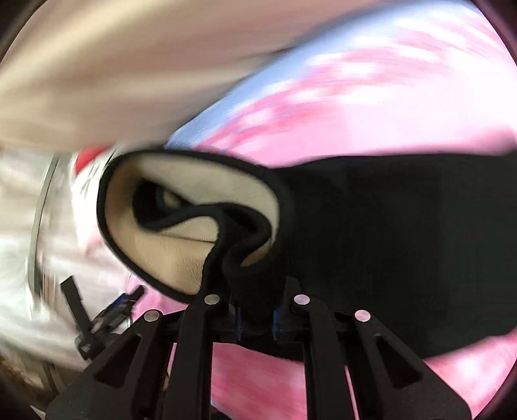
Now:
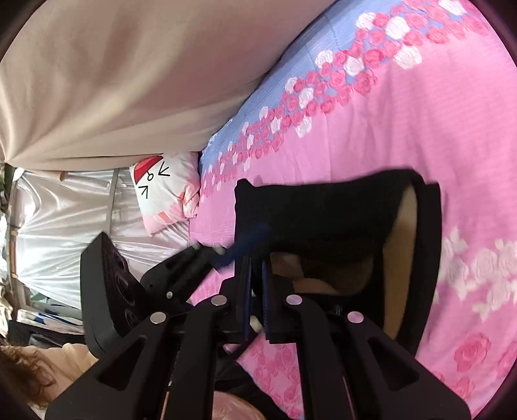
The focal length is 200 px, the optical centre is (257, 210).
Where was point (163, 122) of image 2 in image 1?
[129, 89]
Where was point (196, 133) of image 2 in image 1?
[159, 120]
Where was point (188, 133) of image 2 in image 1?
[151, 118]
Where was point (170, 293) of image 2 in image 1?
moved
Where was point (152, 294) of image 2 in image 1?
moved
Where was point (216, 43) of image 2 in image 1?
out of view
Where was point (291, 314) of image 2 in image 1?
on the gripper
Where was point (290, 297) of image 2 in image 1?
on the gripper
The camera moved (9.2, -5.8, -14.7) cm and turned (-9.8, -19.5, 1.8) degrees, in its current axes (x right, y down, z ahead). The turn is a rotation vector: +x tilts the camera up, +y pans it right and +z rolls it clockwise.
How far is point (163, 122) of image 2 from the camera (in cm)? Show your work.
Same point in image 1: (129, 89)
Lens distortion: too large to triangulate
Estimated depth: about 47.4 cm
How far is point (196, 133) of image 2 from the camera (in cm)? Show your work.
Same point in image 1: (159, 120)
Lens distortion: too large to triangulate
Estimated depth: about 62.0 cm
